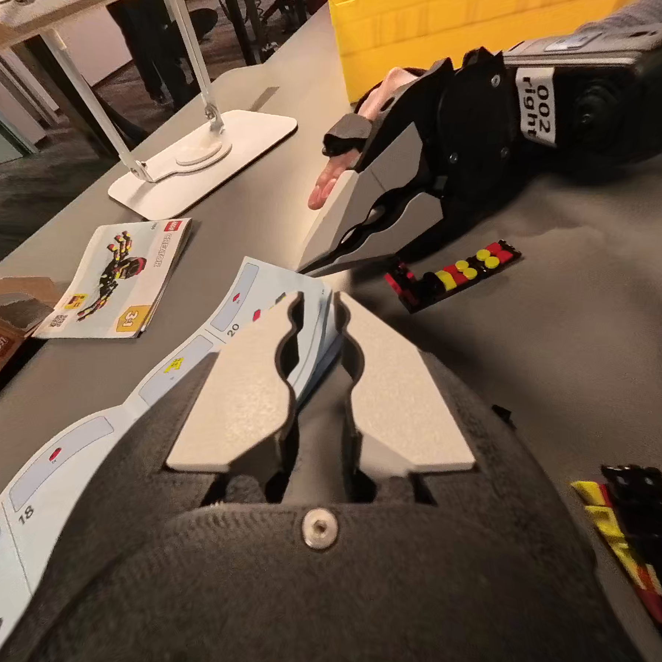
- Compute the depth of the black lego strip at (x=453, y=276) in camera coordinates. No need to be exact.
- ~19 cm
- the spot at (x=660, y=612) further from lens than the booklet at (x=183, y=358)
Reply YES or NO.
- NO
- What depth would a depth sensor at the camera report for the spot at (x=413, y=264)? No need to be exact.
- ~22 cm
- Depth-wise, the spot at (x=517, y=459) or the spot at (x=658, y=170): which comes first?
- the spot at (x=517, y=459)
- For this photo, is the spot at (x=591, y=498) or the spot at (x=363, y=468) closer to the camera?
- the spot at (x=363, y=468)
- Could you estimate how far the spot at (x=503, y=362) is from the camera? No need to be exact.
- ~17 cm
